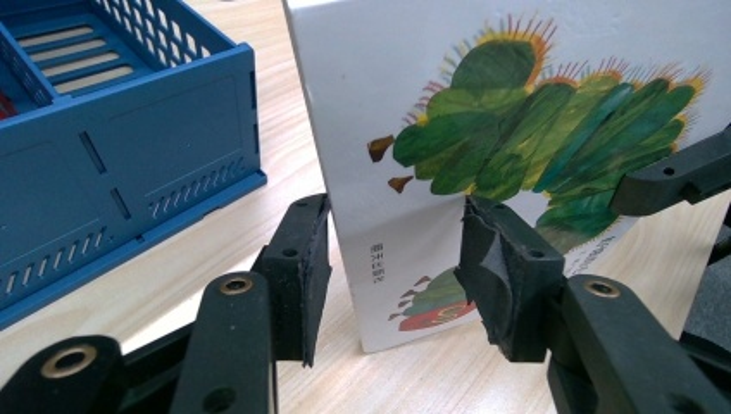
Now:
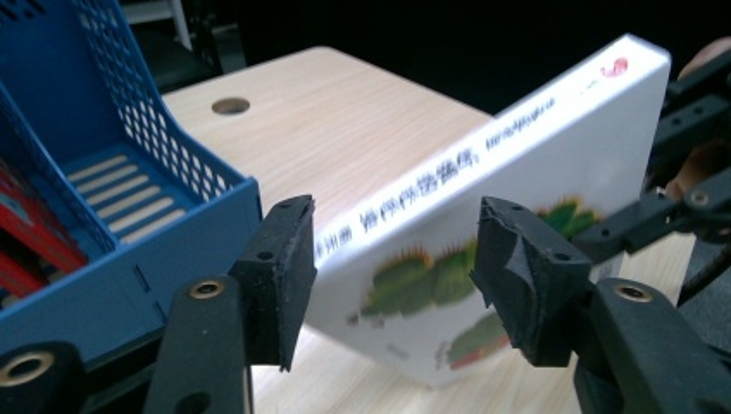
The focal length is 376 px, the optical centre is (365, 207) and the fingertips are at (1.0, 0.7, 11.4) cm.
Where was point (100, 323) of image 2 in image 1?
[37, 202]
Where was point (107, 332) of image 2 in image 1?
[48, 215]
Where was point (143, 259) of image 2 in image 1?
[95, 125]
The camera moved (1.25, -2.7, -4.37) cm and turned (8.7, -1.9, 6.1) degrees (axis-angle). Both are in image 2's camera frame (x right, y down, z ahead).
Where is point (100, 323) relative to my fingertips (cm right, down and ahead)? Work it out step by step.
Same point in image 1: (37, 202)
Lens distortion: small
Without the rotation = (37, 202) rotated by (-8.7, 1.9, -6.1) degrees = (58, 293)
Shift in x = 58 - 100 = -42 px
Pixels from centre = 58 - 365 = -307 px
Depth = (focal length * move right - pixels from centre * move ahead) / shift = (376 * 1.25 - (-307) * (-4.37)) / (-42) = (470 - 1341.59) / (-42) = -871.59 / (-42) = 20.8 cm
Right of the camera ~ -14.8 cm
Down from the camera ~ 6.5 cm
Offset = (right, down, depth) - fingertips = (-14.8, 6.5, 20.8) - (1.0, 0.7, 11.4) = (-15.8, 5.8, 9.4) cm
Would closing now pinch that exact spot? no
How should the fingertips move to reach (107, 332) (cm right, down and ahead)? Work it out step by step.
Same point in image 1: (48, 215)
Lens distortion: small
Without the rotation = (48, 215) rotated by (-8.7, 1.9, -6.1) degrees = (68, 305)
Shift in x = 68 - 107 = -39 px
Pixels from centre = 68 - 365 = -297 px
Depth = (focal length * move right - pixels from centre * move ahead) / shift = (376 * 1.25 - (-297) * (-4.37)) / (-39) = (470 - 1297.89) / (-39) = -827.89 / (-39) = 21.2 cm
Right of the camera ~ -14.7 cm
Down from the camera ~ 7.2 cm
Offset = (right, down, depth) - fingertips = (-14.7, 7.2, 21.2) - (1.0, 0.7, 11.4) = (-15.7, 6.5, 9.8) cm
Would closing now pinch that exact spot? no
